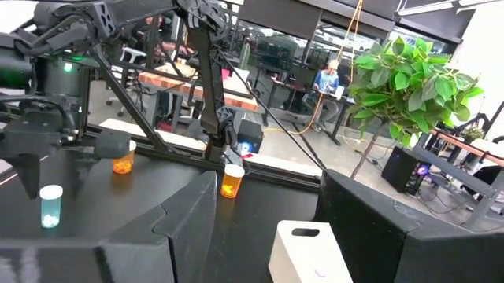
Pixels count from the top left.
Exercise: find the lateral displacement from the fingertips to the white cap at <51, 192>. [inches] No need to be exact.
left 12
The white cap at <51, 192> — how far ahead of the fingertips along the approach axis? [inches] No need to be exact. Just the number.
9
